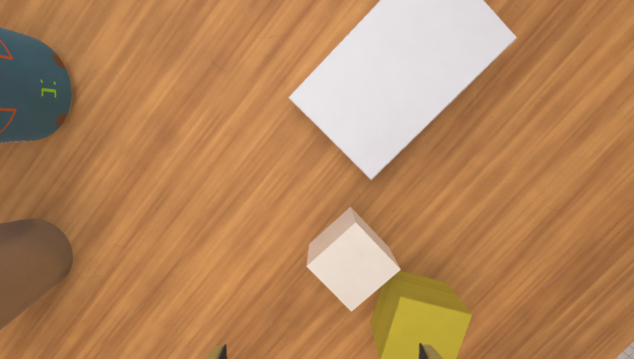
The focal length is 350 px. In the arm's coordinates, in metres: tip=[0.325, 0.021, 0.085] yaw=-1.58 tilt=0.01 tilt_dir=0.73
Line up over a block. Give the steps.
Block: at (351, 259)
Where the gripper would land: (322, 229)
Error right in the image ≈ 0.016 m
Error up in the image ≈ -0.007 m
Image right, in the arm's axes = (cos(yaw), sin(yaw)) = (cos(-1.58), sin(-1.58)) = (-0.009, -1.000)
Image up, in the arm's axes = (-sin(yaw), cos(yaw)) = (1.000, -0.009)
Move = error right × image right + error up × image up = 0.016 × (-0.009, -1.000) + (-0.007) × (1.000, -0.009) = (-0.007, -0.016) m
Target = tip + move = (0.325, 0.021) + (-0.007, -0.016) = (0.318, 0.005) m
Length of the move = √((-0.007)² + (-0.016)²) = 0.017 m
Lined up already (within 0.02 m)? 0.017 < 0.02, so yes
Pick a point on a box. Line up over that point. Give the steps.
Box: at (399, 74)
Where the gripper would land: (322, 229)
Error right in the image ≈ 0.045 m
Error up in the image ≈ 0.096 m
Image right, in the arm's axes = (cos(yaw), sin(yaw)) = (cos(-1.58), sin(-1.58)) = (-0.009, -1.000)
Image up, in the arm's axes = (-sin(yaw), cos(yaw)) = (1.000, -0.009)
Move = error right × image right + error up × image up = 0.045 × (-0.009, -1.000) + 0.096 × (1.000, -0.009) = (0.096, -0.046) m
Target = tip + move = (0.325, 0.021) + (0.096, -0.046) = (0.421, -0.025) m
Length of the move = √(0.096² + (-0.046)²) = 0.106 m
Lined up already (within 0.02 m)? 0.106 ≥ 0.02, so no
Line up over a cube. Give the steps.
Cube: at (418, 318)
Where the gripper would land: (322, 229)
Error right in the image ≈ 0.053 m
Error up in the image ≈ -0.041 m
Image right, in the arm's axes = (cos(yaw), sin(yaw)) = (cos(-1.58), sin(-1.58)) = (-0.009, -1.000)
Image up, in the arm's axes = (-sin(yaw), cos(yaw)) = (1.000, -0.009)
Move = error right × image right + error up × image up = 0.053 × (-0.009, -1.000) + (-0.041) × (1.000, -0.009) = (-0.041, -0.053) m
Target = tip + move = (0.325, 0.021) + (-0.041, -0.053) = (0.284, -0.032) m
Length of the move = √((-0.041)² + (-0.053)²) = 0.067 m
Lined up already (within 0.02 m)? 0.067 ≥ 0.02, so no
